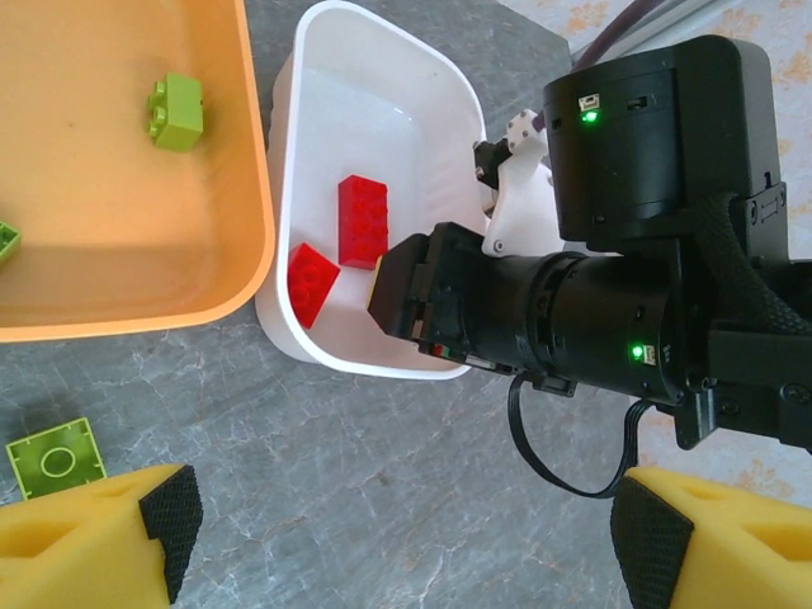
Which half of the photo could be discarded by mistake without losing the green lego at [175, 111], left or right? Right
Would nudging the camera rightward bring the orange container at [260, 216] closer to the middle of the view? No
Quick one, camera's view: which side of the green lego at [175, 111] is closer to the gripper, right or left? Right
